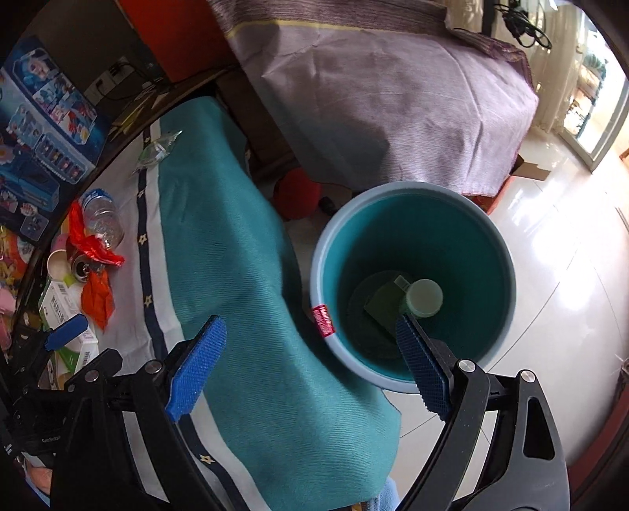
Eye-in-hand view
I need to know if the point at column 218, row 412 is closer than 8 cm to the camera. No.
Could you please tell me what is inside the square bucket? The bucket is round, with a pale green cylindrical item and a boxy item inside.
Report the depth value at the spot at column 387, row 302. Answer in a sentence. The camera is separated from the spot at column 387, row 302 by 40.2 cm.
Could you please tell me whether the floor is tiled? Yes, the floor is covered in shiny, light-coloured tiles.
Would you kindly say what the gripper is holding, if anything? The gripper doesn't appear to be holding anything, as its blue-padded jaws are open and empty.
